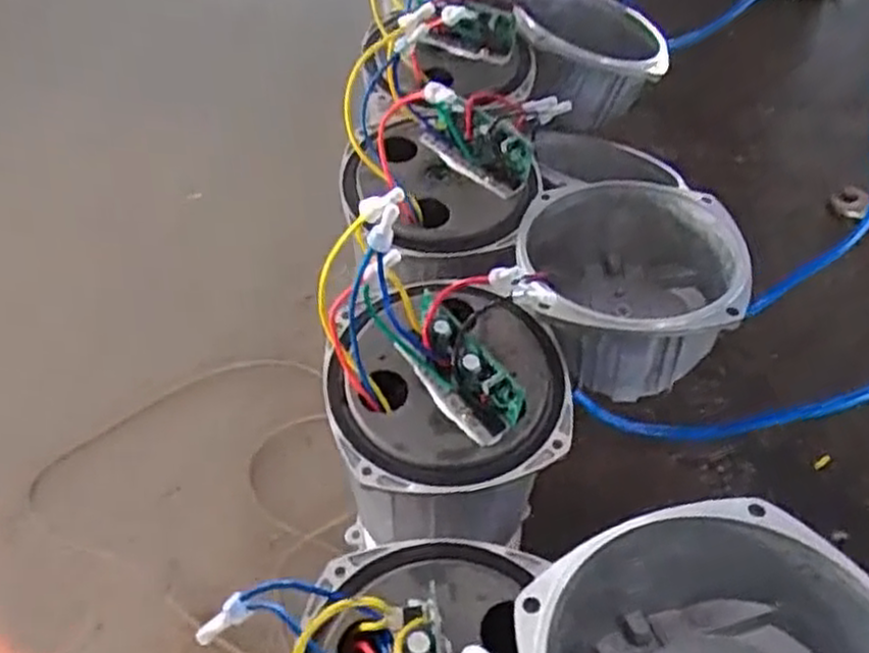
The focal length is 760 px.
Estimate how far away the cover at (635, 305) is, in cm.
47.7
